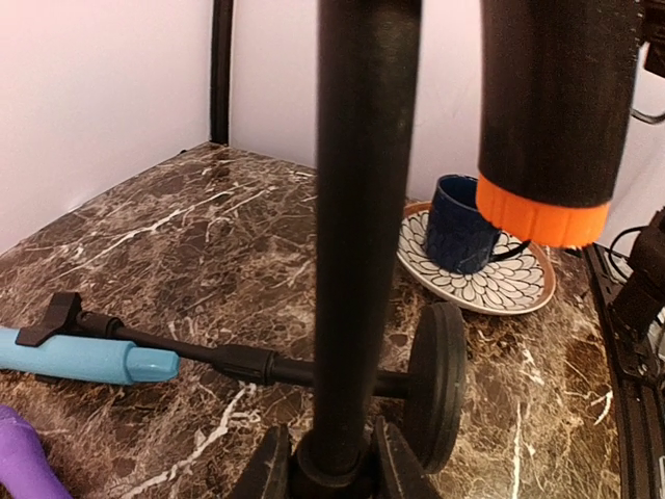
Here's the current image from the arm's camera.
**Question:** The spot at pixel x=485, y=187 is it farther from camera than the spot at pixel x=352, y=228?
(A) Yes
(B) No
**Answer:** (A) Yes

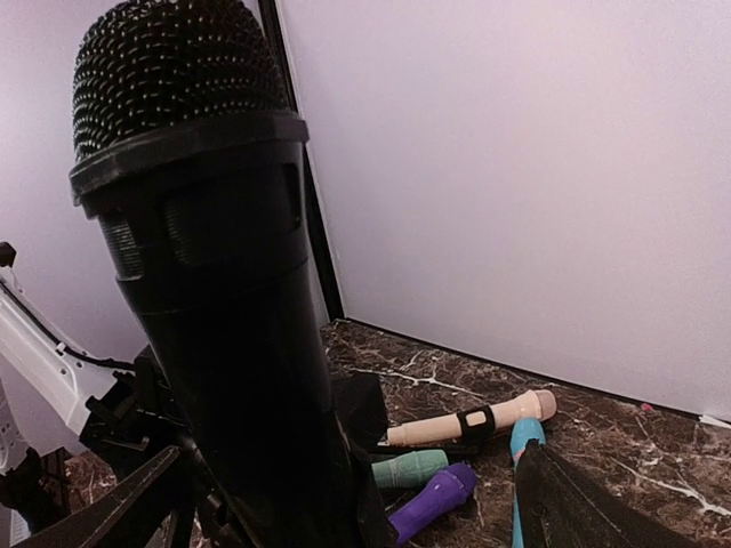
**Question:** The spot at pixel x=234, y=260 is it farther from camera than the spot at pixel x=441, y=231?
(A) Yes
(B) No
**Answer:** (B) No

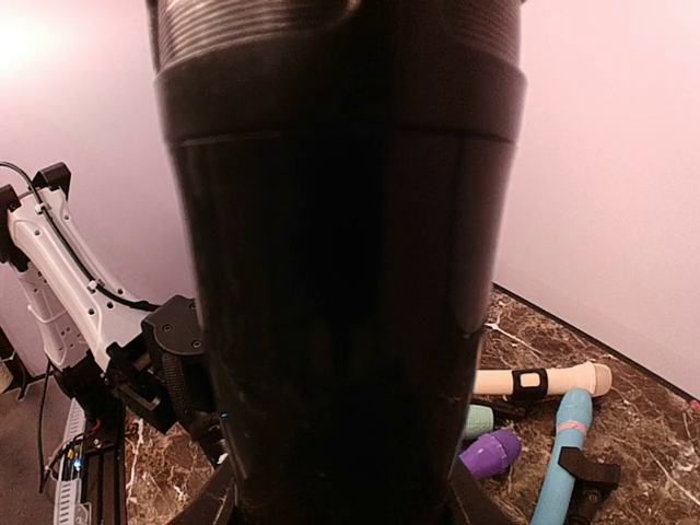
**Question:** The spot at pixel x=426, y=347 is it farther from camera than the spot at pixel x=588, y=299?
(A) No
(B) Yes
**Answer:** (A) No

